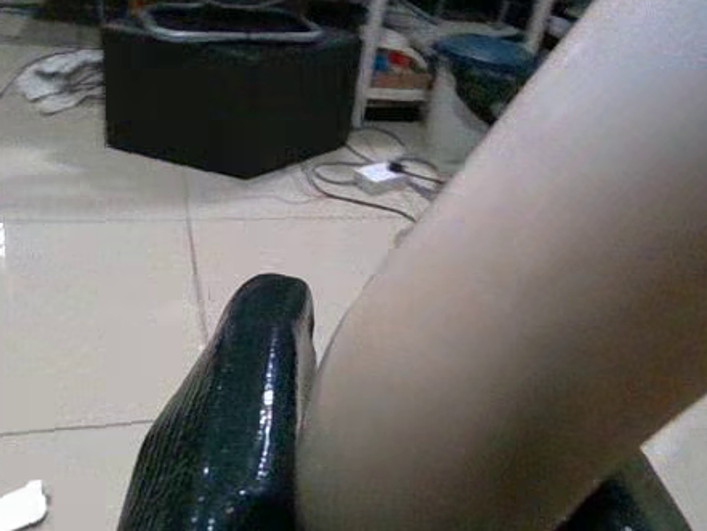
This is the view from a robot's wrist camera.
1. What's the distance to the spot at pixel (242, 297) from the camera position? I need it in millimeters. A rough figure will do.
Close to 93mm.
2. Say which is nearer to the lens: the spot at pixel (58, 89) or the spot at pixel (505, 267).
The spot at pixel (505, 267), it seems.
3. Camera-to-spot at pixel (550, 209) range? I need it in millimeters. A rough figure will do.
69mm from the camera.
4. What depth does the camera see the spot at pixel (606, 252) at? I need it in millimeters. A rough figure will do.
I'd estimate 67mm.
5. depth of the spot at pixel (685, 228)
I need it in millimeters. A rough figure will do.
66mm, roughly.
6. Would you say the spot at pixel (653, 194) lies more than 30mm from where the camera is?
Yep
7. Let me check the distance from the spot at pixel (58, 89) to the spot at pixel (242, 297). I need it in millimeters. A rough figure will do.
Close to 1591mm.
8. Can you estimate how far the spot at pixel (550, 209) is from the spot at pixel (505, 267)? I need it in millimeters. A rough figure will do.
About 8mm, straight-line.
